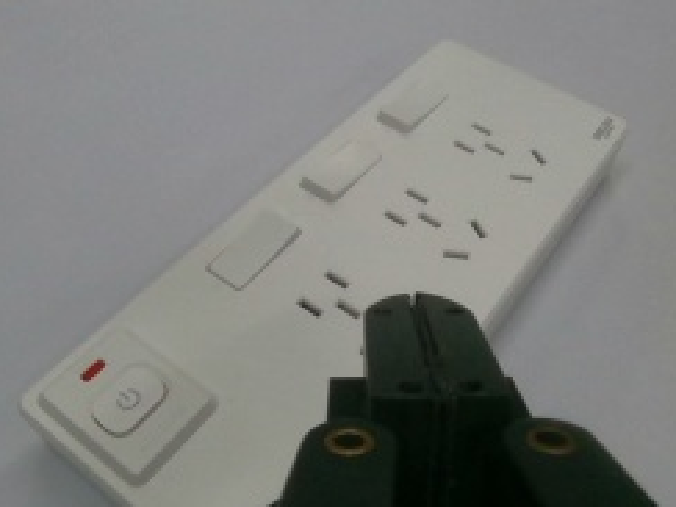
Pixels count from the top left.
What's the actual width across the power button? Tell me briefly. 1.8 centimetres wide.
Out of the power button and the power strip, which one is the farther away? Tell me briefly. The power strip, it's more distant.
